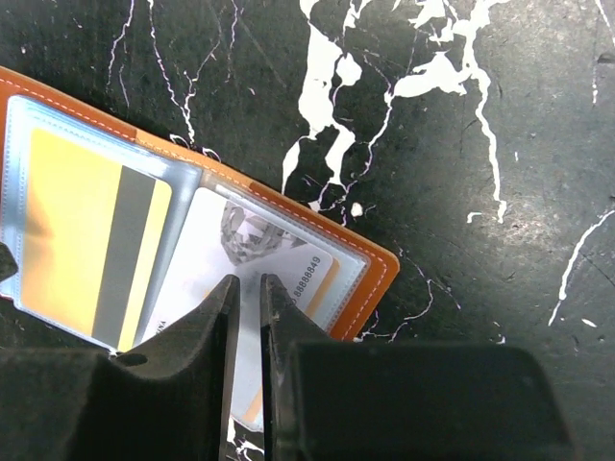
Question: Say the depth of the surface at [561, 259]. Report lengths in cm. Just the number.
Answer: 13.1

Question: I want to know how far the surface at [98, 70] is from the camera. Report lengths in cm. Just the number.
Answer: 14.2

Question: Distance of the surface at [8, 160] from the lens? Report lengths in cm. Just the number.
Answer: 14.5

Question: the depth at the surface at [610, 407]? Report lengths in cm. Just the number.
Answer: 14.6

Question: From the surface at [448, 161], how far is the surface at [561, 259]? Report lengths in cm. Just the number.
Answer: 4.5

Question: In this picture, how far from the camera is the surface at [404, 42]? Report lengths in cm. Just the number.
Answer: 11.9

